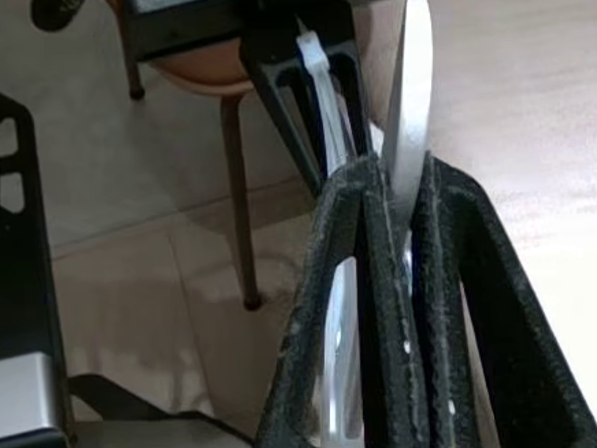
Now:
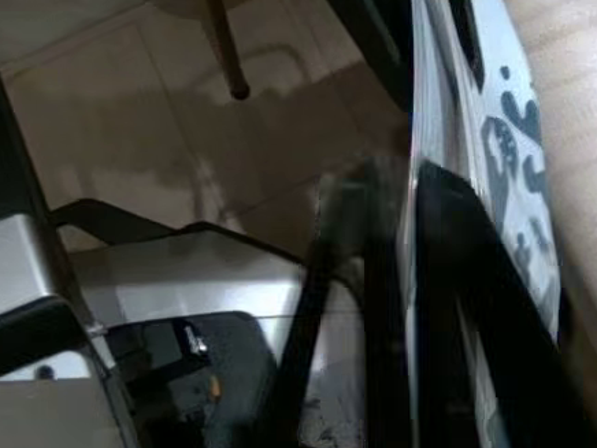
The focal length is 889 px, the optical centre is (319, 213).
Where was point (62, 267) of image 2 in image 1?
[65, 410]
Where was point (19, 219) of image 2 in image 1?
[38, 357]
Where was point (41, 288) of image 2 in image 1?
[44, 420]
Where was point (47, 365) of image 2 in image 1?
out of view
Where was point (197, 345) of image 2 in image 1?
out of view
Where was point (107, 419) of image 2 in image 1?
out of view
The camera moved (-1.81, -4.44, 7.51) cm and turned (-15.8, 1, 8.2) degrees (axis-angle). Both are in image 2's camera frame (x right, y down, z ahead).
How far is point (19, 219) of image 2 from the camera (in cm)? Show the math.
Match in image 1: (38, 357)
Lens distortion: small
Corrected for the turn = (38, 357) rotated by (15.8, -1, -8.2) degrees = (30, 151)
Disparity in y = 151 - 219 = -68 px
Pixels from centre = 151 - 213 = -62 px
Depth = (focal length · move down - pixels from centre · move ahead) / disparity = (889 · (-4.44) - (-62) · 7.51) / (-68) = (-3947.16 - (-465.62)) / (-68) = -3481.54 / (-68) = 51.2 cm
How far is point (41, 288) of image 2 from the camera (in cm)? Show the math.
Match in image 1: (44, 420)
Lens distortion: small
Corrected for the turn = (44, 420) rotated by (15.8, -1, -8.2) degrees = (50, 209)
Disparity in y = 209 - 288 = -79 px
Pixels from centre = 209 - 213 = -4 px
Depth = (focal length · move down - pixels from centre · move ahead) / disparity = (889 · (-4.44) - (-4) · 7.51) / (-79) = (-3947.16 - (-30.04)) / (-79) = -3917.12 / (-79) = 49.6 cm
